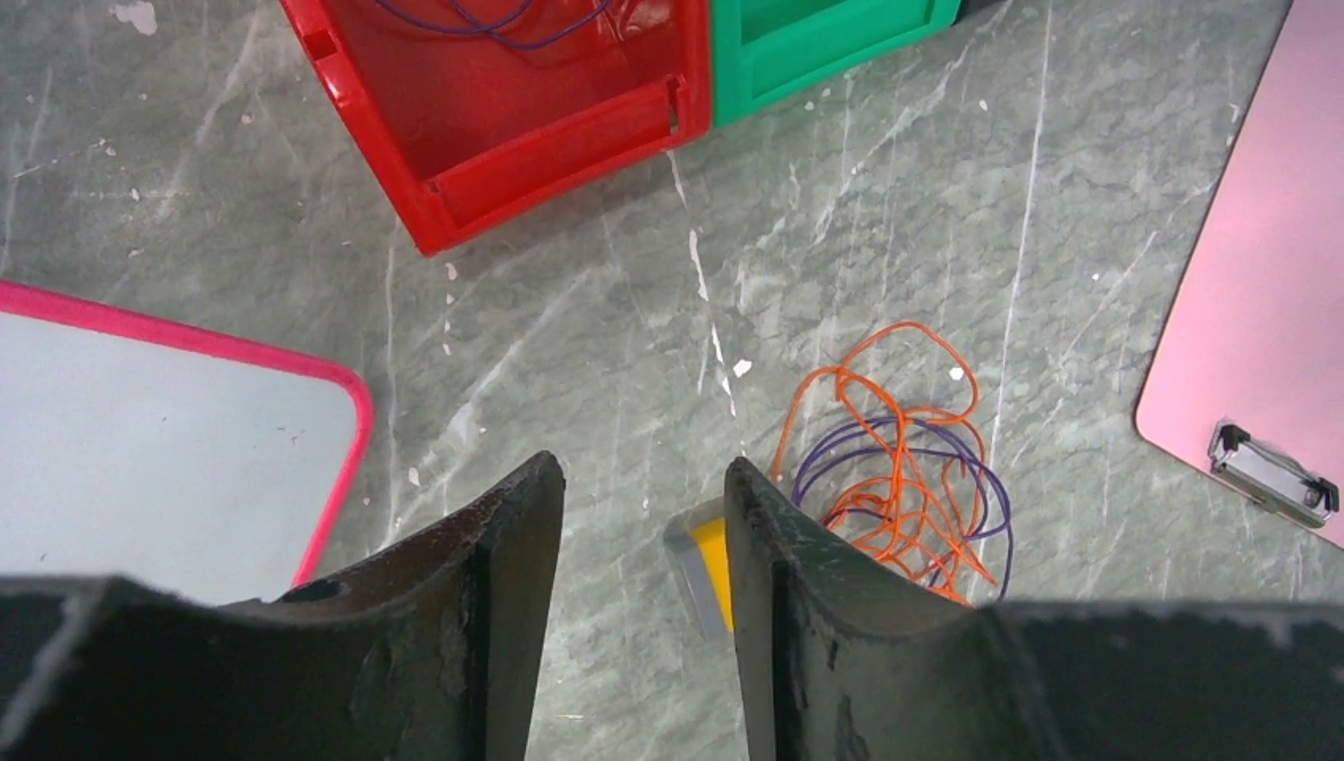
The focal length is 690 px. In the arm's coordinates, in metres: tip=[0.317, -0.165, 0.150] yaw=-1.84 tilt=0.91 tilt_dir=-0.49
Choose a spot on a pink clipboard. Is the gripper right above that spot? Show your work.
Pink clipboard: pixel (1248, 363)
Going straight down, the gripper lands at: (564, 421)
Error right in the image ≈ 0.383 m
Error up in the image ≈ 0.029 m
Image right, in the arm's axes = (cos(yaw), sin(yaw)) = (cos(-1.84), sin(-1.84)) = (-0.266, -0.964)
Image up, in the arm's axes = (-sin(yaw), cos(yaw)) = (0.964, -0.266)
Move = error right × image right + error up × image up = 0.383 × (-0.266, -0.964) + 0.029 × (0.964, -0.266) = (-0.074, -0.377) m
Target = tip + move = (0.317, -0.165) + (-0.074, -0.377) = (0.243, -0.542) m
Length of the move = √((-0.074)² + (-0.377)²) = 0.384 m
Lined up (within 0.02 m)? 0.384 ≥ 0.02, so no
